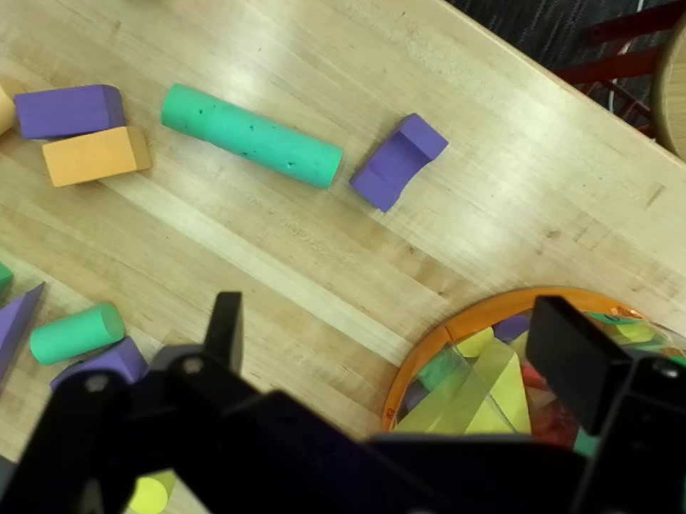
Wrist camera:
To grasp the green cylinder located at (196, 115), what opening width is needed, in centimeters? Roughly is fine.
roughly 4cm
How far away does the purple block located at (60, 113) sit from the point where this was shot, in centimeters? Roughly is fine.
roughly 44cm
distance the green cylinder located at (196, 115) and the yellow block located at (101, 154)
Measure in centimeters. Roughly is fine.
roughly 9cm
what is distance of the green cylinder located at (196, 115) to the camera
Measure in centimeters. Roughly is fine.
roughly 44cm
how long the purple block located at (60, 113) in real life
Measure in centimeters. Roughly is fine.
roughly 9cm
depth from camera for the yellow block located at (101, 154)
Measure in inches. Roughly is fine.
roughly 18in
